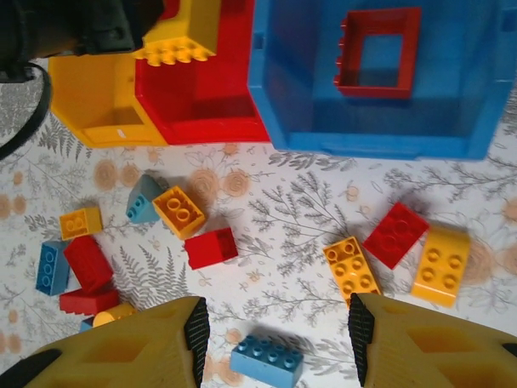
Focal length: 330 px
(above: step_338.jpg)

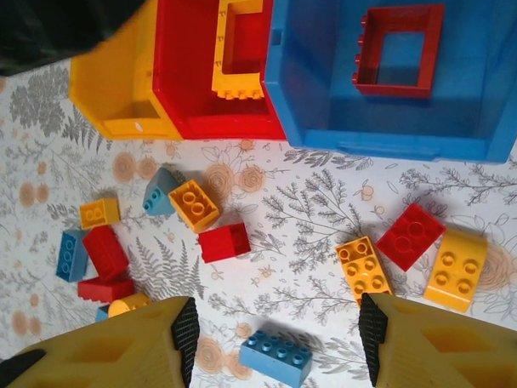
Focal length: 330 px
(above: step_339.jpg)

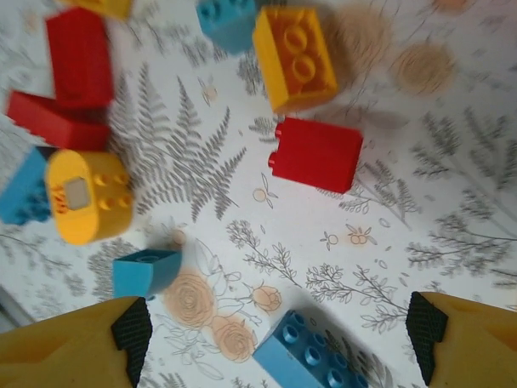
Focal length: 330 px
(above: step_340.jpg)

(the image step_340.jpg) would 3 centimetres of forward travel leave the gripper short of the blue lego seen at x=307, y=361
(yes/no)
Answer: yes
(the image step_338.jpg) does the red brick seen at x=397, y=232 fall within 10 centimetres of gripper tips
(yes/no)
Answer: no
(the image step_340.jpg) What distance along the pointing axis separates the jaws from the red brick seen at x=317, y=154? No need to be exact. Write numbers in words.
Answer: nine centimetres
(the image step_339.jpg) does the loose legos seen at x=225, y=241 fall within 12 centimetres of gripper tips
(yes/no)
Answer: no
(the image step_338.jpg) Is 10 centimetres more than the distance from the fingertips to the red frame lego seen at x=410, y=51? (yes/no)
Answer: no
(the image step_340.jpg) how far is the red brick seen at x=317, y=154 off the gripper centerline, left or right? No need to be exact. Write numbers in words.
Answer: two centimetres right
